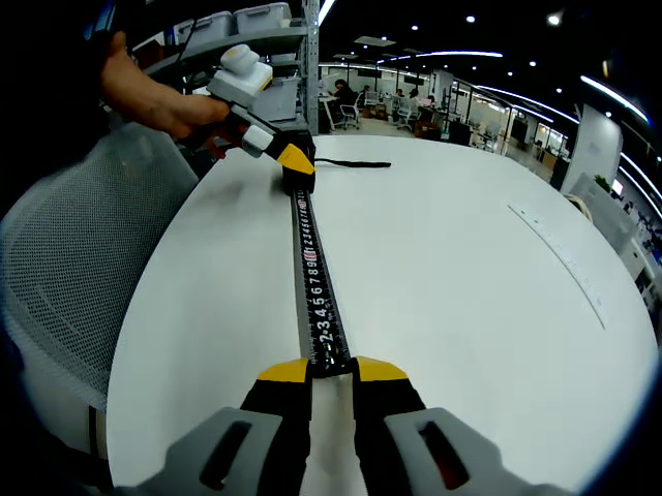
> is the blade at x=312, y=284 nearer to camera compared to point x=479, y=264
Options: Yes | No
Yes
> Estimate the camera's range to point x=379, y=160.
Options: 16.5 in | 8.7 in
16.5 in
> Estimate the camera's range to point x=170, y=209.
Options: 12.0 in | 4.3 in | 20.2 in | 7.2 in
12.0 in
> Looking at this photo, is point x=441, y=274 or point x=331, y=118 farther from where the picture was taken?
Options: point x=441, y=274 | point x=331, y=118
point x=331, y=118
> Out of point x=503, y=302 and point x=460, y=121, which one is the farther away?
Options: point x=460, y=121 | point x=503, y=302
point x=460, y=121
